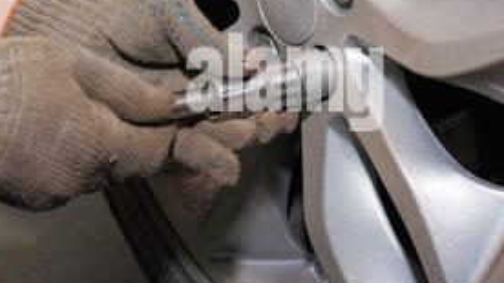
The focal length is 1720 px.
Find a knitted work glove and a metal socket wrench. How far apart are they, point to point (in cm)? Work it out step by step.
Knitted work glove: pixel (50, 123), depth ≈ 105.7 cm
Metal socket wrench: pixel (267, 88), depth ≈ 111.7 cm
Offset in the image plane ≈ 13.5 cm
Depth offset = 111.7 - 105.7 = 6.0 cm
Straight-line distance = √(offset in the image plane² + depth offset²) = √(13.5² + 6.0²) = 14.8 cm
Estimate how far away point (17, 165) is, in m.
1.062
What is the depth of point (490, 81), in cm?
105.7
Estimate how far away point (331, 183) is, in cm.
119.1
